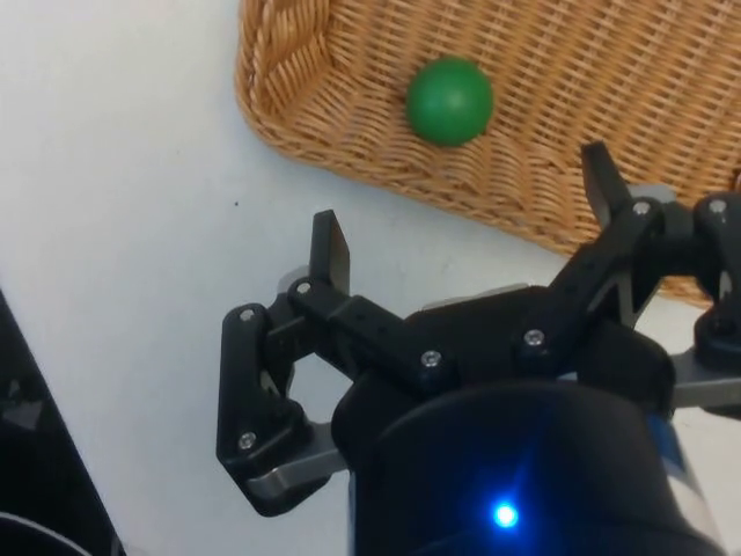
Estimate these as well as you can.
Which way across the photo must the brown wicker basket at (639, 75) be dragged so that it reaches the green ball? Answer right or left.
=> left
Is the width of the green ball over 80 millimetres?
=> no
